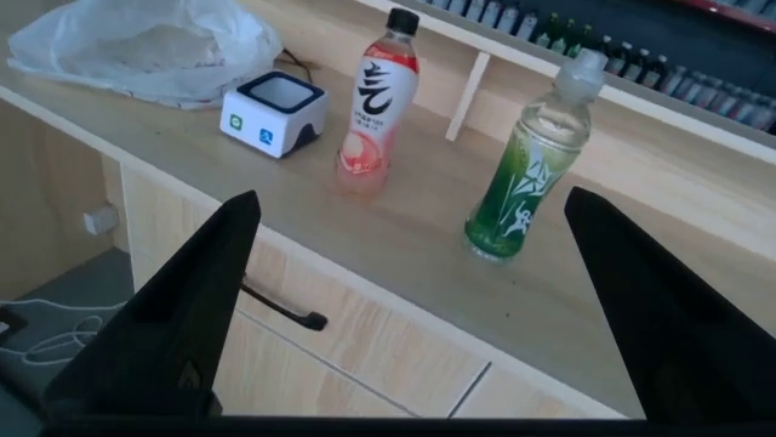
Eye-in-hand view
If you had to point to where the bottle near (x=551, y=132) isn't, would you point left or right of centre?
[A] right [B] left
B
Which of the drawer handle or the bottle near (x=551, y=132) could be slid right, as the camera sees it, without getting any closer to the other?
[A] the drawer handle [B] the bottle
B
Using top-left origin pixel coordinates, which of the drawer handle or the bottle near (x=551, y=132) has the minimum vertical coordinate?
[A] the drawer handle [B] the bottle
B
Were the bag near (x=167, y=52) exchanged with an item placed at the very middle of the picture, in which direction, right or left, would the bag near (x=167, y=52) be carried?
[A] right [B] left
A
